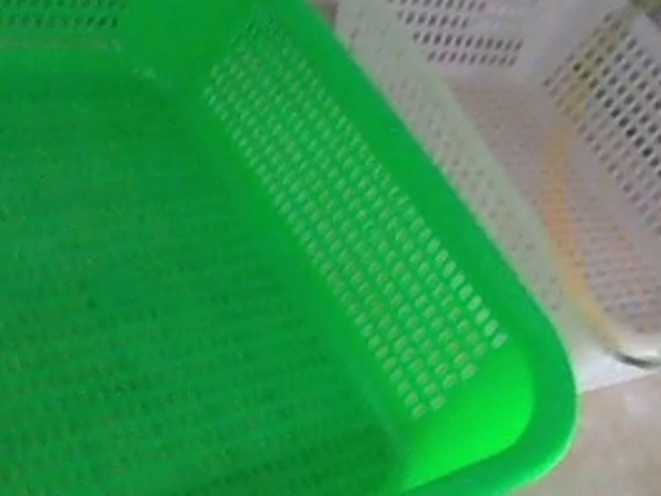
The estimated depth of pixel <557, 387> from the camera is 0.42 m.
The image puts pixel <489, 96> at a depth of 0.75 m.
The distance separating pixel <557, 387> and pixel <489, 96> is roughly 0.37 m.
From the camera's viewpoint, the farther of pixel <91, 437> and pixel <381, 201> is pixel <381, 201>.
The image puts pixel <276, 159> at a depth of 0.55 m.
Weighing pixel <609, 66> against pixel <123, 116> for camera distance, the nearer is pixel <123, 116>.
